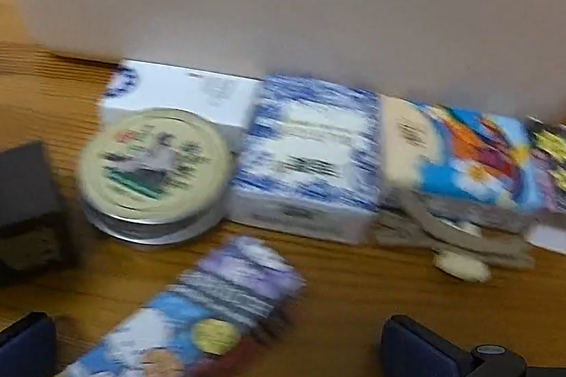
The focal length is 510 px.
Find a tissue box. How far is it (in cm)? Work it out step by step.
Position in the image: (307, 166)
Edge pixels: (243, 144), (378, 170)
Size in the image = √((378 - 243)² + (170 - 144)²) = 137 px
True size ≈ 4.8 cm
Depth = focal length × true size / size in the image = 510 × 4.8 / 137 = 17.9 cm
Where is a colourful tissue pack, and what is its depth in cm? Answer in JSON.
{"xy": [153, 372], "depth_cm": 12.4}
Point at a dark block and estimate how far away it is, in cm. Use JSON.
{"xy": [1, 218], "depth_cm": 14.4}
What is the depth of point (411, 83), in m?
0.193
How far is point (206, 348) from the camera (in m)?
0.129
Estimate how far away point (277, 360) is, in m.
0.153
